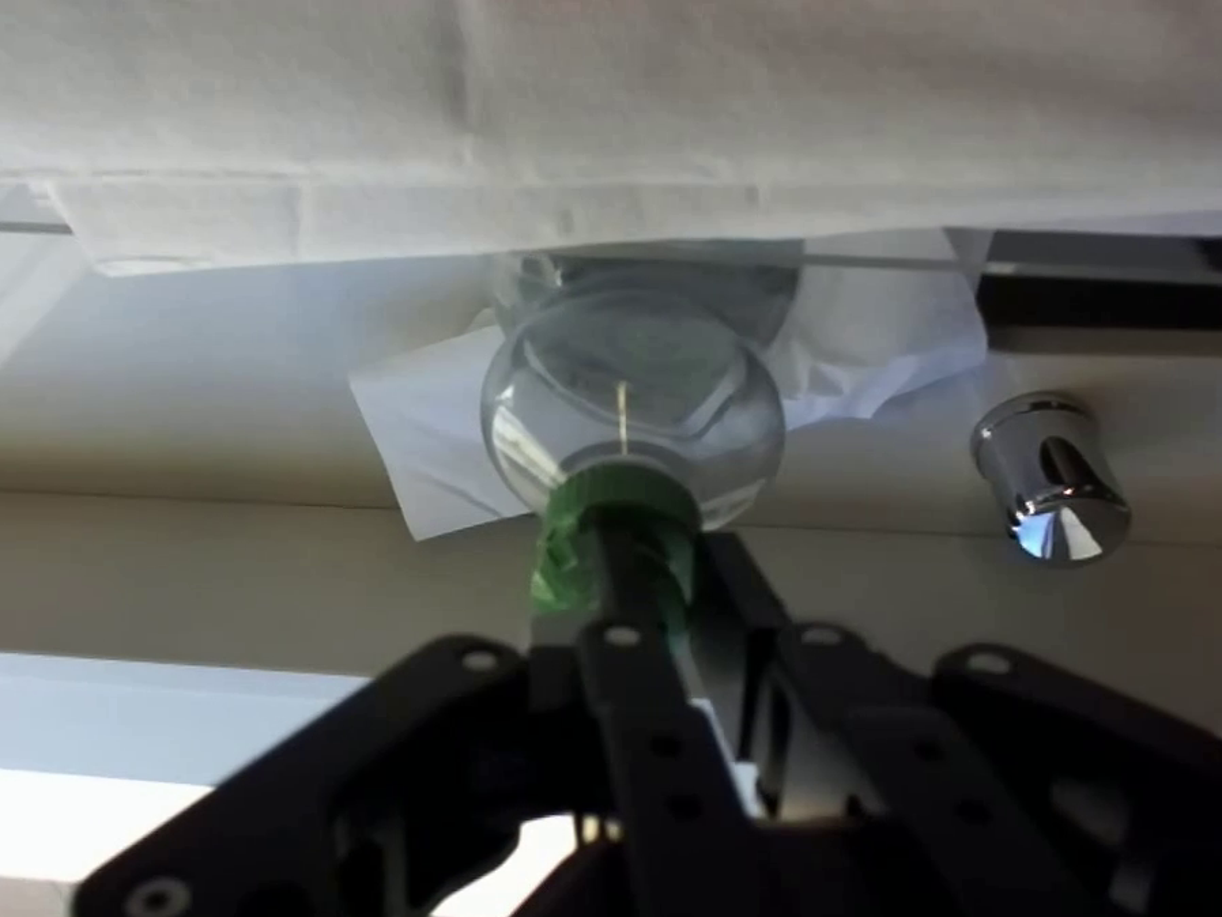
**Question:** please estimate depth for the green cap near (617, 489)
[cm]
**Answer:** approximately 17.7 centimetres

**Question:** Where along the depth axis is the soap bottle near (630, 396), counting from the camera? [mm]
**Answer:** approximately 195 millimetres

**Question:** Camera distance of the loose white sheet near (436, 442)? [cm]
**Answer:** approximately 40.9 centimetres

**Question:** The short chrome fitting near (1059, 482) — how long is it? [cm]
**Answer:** approximately 7.0 centimetres

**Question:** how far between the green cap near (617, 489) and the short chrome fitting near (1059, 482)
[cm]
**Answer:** approximately 27.4 centimetres

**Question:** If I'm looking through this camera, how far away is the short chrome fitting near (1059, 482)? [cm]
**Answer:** approximately 37.3 centimetres

